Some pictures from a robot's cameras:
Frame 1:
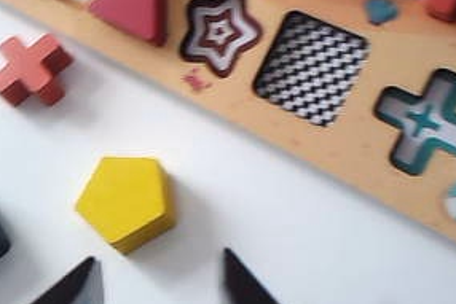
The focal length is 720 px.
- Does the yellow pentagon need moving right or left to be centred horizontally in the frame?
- right
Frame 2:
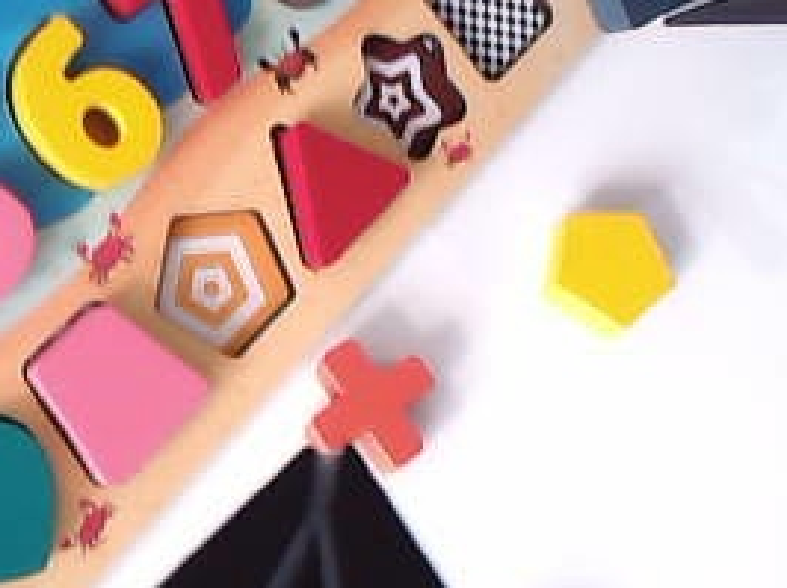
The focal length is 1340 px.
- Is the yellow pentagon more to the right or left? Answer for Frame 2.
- right
